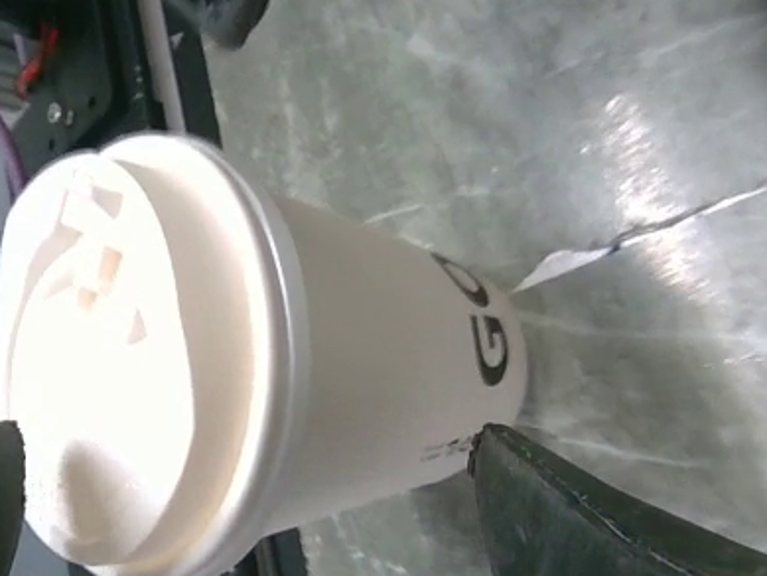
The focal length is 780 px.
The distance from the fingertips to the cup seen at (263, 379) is 3.0 cm.
